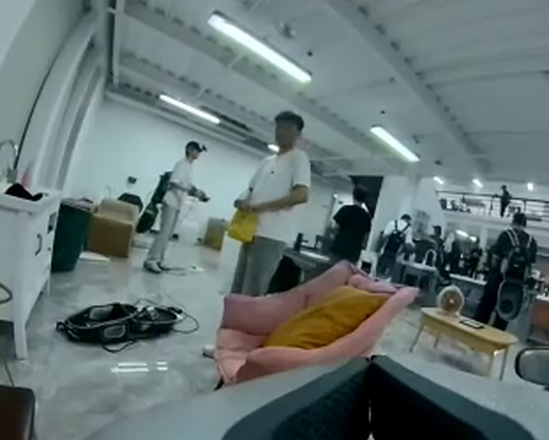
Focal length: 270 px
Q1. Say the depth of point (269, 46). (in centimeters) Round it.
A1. 246 centimeters

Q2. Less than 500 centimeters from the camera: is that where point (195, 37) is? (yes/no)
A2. yes

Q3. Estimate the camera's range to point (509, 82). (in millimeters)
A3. 1812 millimeters

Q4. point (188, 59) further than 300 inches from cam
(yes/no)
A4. no

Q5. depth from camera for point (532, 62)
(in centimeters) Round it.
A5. 143 centimeters

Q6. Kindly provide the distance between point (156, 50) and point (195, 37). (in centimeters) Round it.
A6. 114 centimeters

